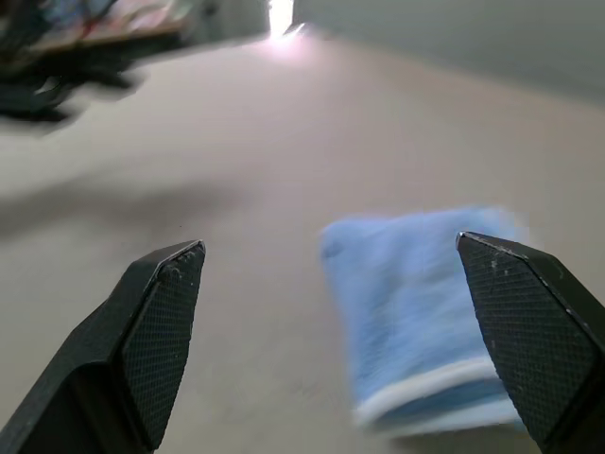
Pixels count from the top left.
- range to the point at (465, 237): 99 millimetres
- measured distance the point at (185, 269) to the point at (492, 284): 72 millimetres
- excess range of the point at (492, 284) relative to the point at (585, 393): 25 millimetres
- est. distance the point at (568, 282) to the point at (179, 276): 79 millimetres
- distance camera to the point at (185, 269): 89 millimetres
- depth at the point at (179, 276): 84 millimetres
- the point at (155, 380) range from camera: 69 millimetres
